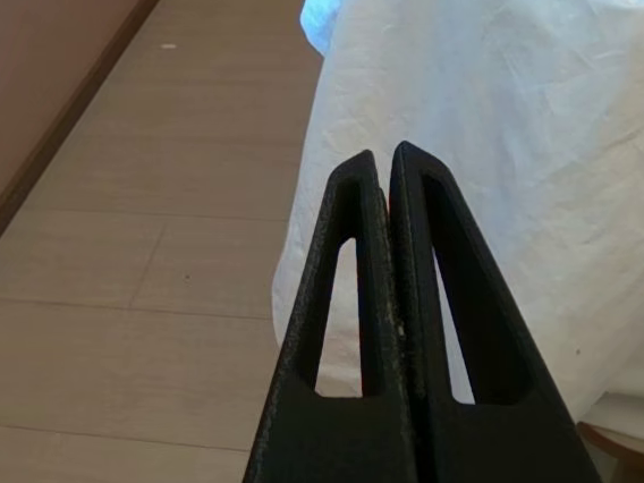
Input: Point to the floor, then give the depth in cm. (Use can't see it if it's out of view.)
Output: (137, 242), 112 cm
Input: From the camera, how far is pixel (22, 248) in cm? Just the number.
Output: 113
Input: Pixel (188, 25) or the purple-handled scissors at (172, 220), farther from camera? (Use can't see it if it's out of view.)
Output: can't see it
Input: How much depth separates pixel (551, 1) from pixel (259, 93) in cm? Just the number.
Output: 108
